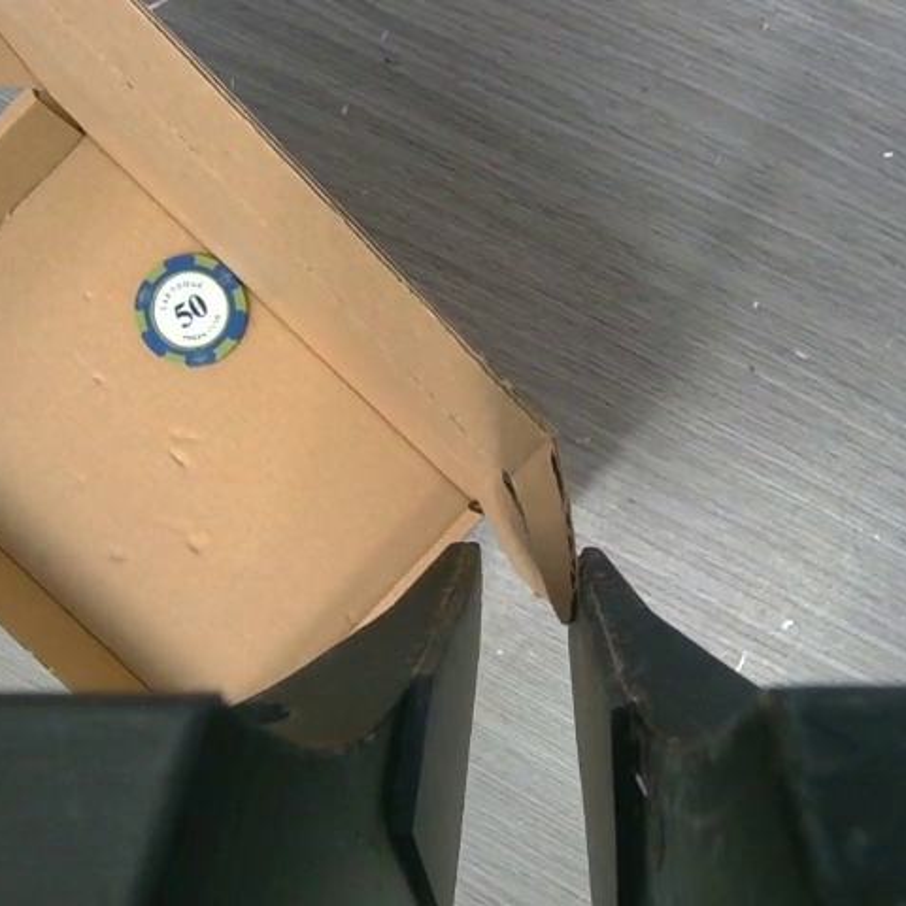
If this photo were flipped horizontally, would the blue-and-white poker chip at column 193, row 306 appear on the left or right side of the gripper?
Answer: right
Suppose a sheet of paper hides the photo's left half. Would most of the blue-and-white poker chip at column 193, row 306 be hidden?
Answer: yes
